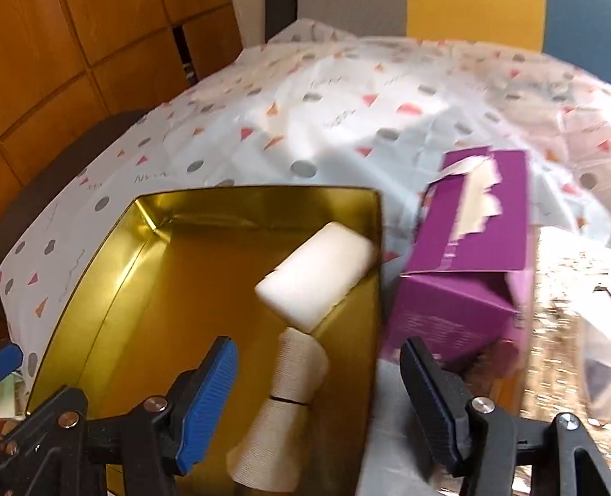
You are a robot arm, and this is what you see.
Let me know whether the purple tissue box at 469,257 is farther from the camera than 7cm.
Yes.
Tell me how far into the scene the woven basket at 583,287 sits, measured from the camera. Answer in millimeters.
Around 128mm.
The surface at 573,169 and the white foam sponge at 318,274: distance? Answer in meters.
Around 0.443m.
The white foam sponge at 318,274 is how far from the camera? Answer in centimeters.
Around 25.6cm.
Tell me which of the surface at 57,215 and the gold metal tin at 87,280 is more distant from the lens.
The surface at 57,215.
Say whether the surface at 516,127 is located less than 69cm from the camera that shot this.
Yes.
